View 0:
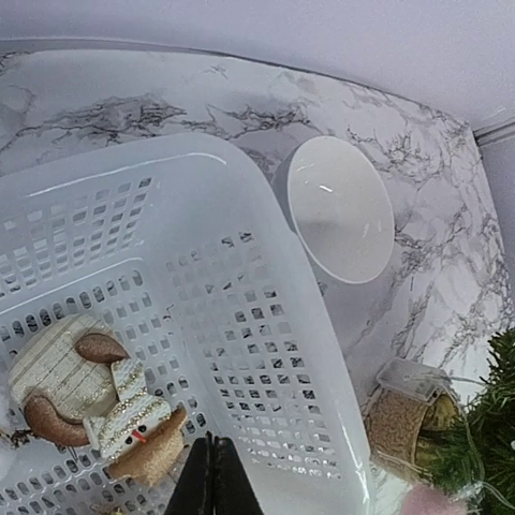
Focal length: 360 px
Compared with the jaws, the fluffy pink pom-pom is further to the right in the image.
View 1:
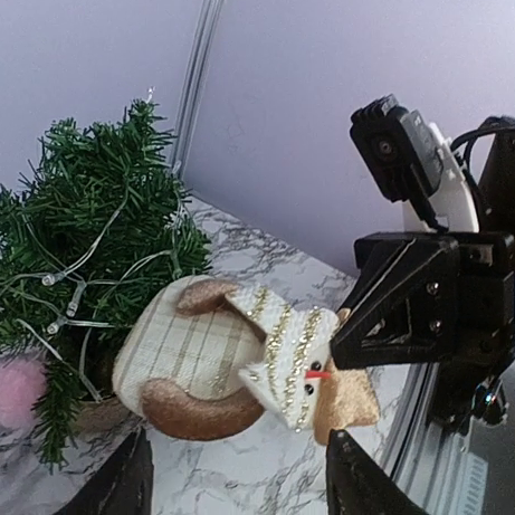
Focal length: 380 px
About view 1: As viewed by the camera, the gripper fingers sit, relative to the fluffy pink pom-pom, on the right.
